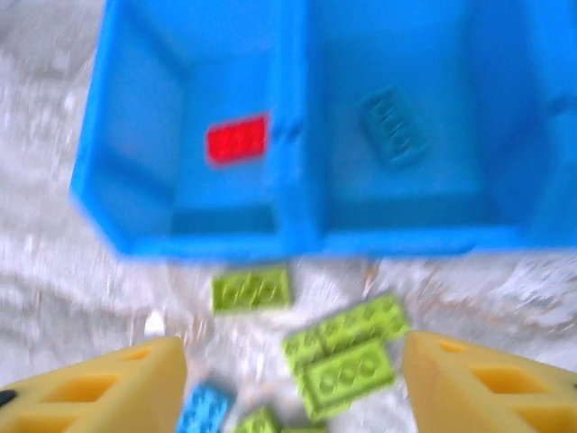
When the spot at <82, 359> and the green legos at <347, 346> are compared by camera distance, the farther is the spot at <82, 359>.
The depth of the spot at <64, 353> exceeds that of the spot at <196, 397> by 0.06 metres.
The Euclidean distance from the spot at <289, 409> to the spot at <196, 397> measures 0.07 metres.
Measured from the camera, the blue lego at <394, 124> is 0.29 metres away.
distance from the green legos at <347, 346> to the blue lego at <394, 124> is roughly 0.18 metres
